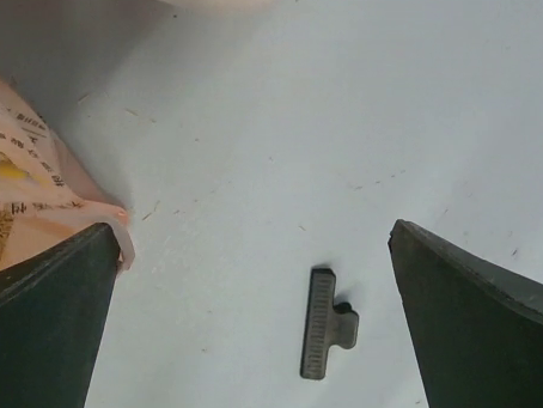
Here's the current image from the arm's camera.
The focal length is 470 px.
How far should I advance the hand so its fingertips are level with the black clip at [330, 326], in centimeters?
7.4 centimeters
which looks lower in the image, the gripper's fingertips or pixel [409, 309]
pixel [409, 309]
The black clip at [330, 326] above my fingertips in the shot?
no
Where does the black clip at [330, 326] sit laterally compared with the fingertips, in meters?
0.065 meters right
